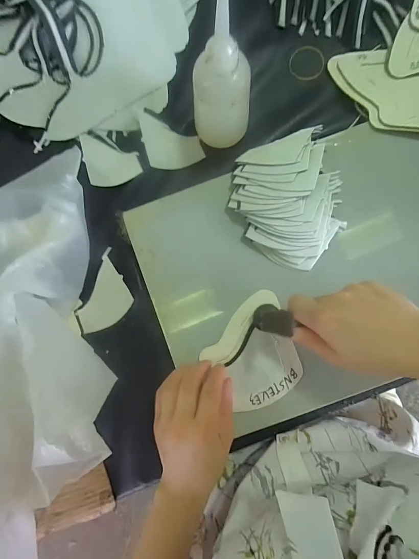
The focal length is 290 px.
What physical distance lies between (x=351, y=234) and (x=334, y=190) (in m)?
0.152

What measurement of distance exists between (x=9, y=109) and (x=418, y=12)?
1.645 feet

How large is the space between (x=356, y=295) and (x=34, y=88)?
44.0cm

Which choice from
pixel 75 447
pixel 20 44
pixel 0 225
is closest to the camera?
pixel 75 447

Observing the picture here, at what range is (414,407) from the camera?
1.044 metres

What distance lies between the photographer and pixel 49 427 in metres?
0.261

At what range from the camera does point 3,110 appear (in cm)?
37.4

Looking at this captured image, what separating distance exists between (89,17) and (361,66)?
331 millimetres

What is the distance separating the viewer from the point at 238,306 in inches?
13.14

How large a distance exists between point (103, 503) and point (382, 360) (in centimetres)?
34.4

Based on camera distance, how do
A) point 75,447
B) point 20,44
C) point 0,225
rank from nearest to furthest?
point 75,447 < point 0,225 < point 20,44

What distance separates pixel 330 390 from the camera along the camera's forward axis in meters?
0.326

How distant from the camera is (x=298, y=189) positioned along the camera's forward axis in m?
0.311

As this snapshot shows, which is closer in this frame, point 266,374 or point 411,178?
point 266,374

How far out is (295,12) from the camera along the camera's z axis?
0.369 meters

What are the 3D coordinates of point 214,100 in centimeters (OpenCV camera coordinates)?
(0.5, -17.9, 29.3)

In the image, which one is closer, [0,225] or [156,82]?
[0,225]

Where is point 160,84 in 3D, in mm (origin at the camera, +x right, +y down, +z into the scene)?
(-63, -253, 380)

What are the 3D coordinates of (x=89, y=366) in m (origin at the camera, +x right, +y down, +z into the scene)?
(-0.127, 0.091, 0.307)

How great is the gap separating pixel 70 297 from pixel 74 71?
0.893 feet

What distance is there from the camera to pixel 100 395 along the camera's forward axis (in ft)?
0.996

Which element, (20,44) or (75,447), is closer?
(75,447)

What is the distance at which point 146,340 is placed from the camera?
1.189 feet
